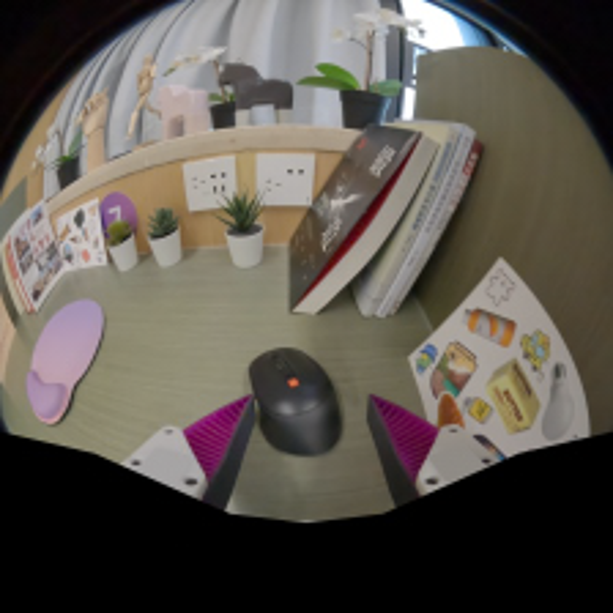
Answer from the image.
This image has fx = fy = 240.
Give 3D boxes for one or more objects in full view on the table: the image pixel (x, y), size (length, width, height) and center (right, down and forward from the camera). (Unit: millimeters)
- black computer mouse: [299, 406]; [101, 64, 34]; [-11, 80, 194] mm

